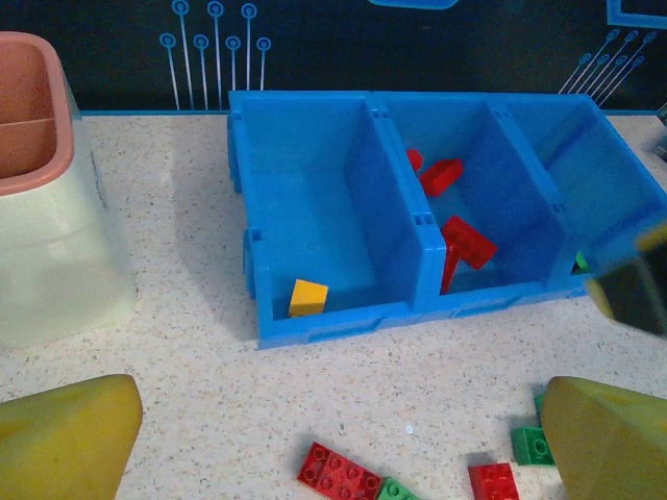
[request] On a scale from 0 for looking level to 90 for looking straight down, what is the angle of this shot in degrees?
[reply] Around 57°.
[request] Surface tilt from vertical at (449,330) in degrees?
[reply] Around 90°.
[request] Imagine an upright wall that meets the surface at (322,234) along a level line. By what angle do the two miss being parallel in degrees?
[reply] Around 89°.
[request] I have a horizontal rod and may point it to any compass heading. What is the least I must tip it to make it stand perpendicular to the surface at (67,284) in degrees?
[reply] Around 2°.
